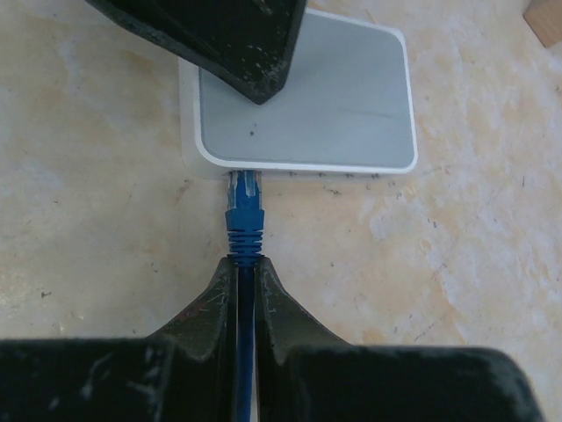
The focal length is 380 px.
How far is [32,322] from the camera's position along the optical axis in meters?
0.119

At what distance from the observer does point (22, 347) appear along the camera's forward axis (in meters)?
0.032

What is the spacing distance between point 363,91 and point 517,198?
140 mm

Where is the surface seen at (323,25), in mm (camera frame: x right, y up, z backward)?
(18, 78, -162)

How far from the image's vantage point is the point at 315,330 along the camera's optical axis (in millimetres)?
82

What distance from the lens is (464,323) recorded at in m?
0.208

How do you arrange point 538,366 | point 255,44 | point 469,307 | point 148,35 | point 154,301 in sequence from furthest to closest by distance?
point 538,366, point 469,307, point 154,301, point 255,44, point 148,35

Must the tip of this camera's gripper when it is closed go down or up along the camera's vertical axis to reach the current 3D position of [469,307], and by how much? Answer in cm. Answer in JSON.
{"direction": "down", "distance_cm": 3.1}

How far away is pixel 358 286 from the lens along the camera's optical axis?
0.589 ft

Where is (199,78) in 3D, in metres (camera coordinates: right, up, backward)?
(-0.029, 0.047, -0.133)

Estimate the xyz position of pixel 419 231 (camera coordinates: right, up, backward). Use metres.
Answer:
(0.071, -0.011, -0.201)

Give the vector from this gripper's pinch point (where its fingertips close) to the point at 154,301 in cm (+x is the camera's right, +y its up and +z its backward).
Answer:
(-3.4, -1.2, 1.0)

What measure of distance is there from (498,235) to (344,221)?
109mm

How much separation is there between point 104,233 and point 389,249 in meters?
0.131

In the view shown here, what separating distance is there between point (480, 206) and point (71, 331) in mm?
216

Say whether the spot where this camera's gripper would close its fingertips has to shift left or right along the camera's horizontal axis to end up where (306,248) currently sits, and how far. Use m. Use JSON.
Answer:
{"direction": "right", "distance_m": 0.023}

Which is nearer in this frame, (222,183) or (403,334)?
(222,183)

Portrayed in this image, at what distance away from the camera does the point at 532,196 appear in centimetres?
24.8

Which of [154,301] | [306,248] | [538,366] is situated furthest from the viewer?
[538,366]

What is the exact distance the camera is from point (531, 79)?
0.263m

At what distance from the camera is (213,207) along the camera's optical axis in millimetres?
153

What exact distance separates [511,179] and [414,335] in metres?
0.121

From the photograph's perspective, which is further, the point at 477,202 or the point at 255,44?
the point at 477,202

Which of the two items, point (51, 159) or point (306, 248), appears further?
point (306, 248)

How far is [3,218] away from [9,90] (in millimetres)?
44

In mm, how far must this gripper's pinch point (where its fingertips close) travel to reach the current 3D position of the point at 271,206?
30

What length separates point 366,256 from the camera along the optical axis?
0.184 metres
